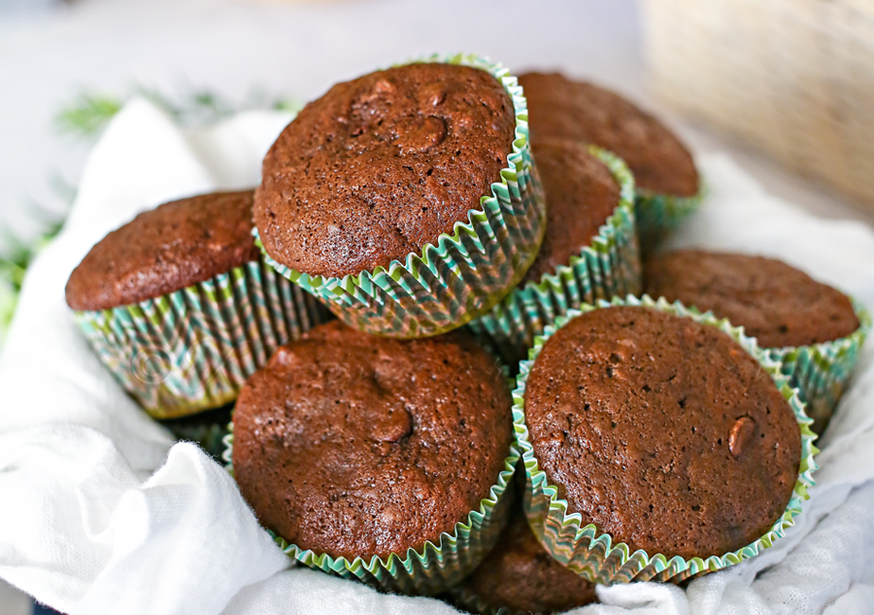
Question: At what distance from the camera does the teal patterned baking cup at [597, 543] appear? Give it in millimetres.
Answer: From the lens, the teal patterned baking cup at [597, 543] is about 267 mm away.

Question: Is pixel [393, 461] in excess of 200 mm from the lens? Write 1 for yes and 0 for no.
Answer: 1

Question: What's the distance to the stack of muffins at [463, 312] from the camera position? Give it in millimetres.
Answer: The distance between the lens and the stack of muffins at [463, 312] is 295 mm.

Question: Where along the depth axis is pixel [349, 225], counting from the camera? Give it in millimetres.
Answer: Pixel [349, 225] lies at roughly 272 mm from the camera.

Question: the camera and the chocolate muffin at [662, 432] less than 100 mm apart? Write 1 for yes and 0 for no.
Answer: 0

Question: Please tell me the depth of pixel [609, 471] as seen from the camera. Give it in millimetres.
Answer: In this image, the depth of pixel [609, 471] is roughly 268 mm.

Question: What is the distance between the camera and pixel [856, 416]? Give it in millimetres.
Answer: From the lens, pixel [856, 416] is about 308 mm away.

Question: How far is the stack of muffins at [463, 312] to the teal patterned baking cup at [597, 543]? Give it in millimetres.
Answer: The distance separating the stack of muffins at [463, 312] and the teal patterned baking cup at [597, 543] is roughly 66 mm.

